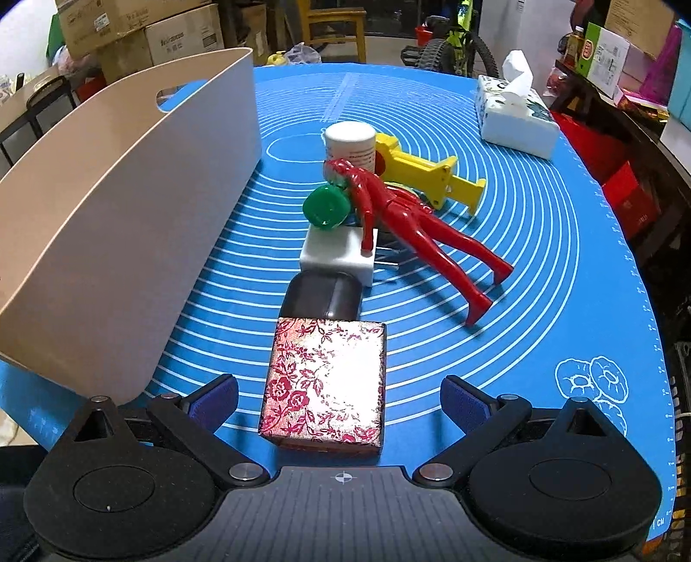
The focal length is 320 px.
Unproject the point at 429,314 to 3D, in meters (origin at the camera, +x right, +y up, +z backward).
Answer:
(0.053, -0.006, -0.197)

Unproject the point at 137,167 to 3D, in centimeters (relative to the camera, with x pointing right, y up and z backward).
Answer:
(-9.9, 6.5, -12.0)

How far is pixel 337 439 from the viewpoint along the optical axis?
0.405 feet

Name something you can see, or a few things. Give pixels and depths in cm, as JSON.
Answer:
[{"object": "green cap", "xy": [326, 207], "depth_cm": 17.6}, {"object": "tissue box", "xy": [513, 121], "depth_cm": 27.9}, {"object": "white block", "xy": [337, 253], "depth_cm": 19.5}, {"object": "basket", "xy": [129, 215], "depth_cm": 12.4}, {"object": "red floral box", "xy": [326, 384], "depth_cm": 13.6}, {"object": "yellow toy", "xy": [427, 172], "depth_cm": 22.6}]

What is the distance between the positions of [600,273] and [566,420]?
224 mm

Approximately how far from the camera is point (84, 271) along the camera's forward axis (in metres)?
0.102

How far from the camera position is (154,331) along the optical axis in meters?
0.165

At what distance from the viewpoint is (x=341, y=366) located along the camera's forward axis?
0.141 meters

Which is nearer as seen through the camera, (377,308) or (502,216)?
(377,308)

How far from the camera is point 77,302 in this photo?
102 mm

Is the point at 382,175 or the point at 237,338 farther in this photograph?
the point at 382,175

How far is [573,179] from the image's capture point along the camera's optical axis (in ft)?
0.937

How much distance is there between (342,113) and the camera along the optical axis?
352 mm

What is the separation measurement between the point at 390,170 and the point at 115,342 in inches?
8.91

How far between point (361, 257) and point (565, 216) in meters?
0.217

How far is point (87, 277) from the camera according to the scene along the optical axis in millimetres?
105

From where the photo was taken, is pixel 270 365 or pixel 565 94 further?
pixel 565 94

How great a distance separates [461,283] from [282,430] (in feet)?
0.411
